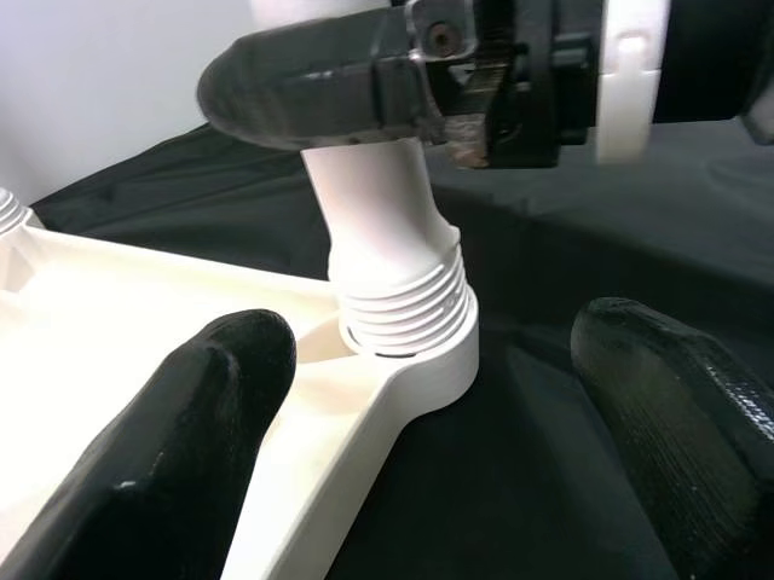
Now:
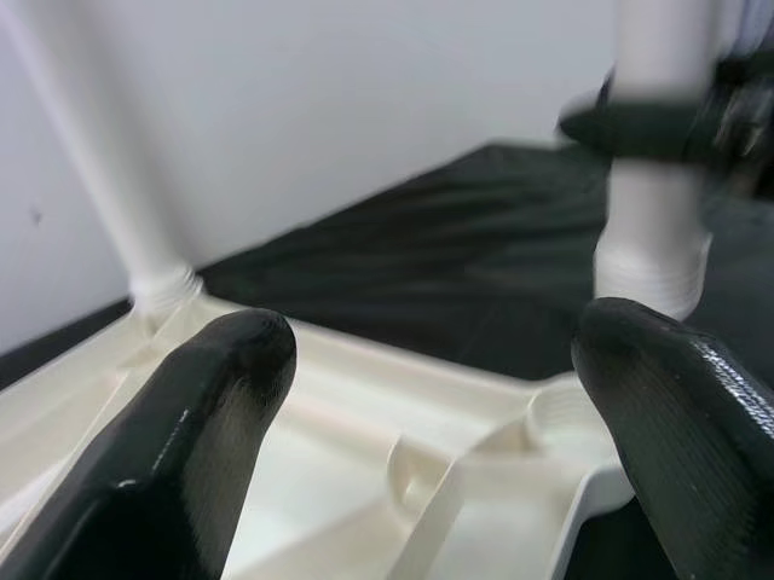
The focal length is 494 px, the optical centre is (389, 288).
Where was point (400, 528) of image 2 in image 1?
hidden
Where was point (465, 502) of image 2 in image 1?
hidden
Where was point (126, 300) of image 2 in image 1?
out of view
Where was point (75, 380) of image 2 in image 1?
out of view
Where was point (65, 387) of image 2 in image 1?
out of view
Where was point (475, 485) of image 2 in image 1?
hidden
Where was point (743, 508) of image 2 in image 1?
on the gripper
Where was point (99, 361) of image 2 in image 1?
out of view
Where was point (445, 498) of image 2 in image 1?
hidden
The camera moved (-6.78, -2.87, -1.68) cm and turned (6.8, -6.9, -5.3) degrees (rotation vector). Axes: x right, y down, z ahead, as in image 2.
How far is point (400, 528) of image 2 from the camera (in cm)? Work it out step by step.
In image 1: hidden, so can't triangulate
Estimated depth ≈ 19.9 cm
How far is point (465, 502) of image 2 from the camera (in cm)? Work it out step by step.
In image 1: hidden, so can't triangulate
Estimated depth ≈ 19.5 cm
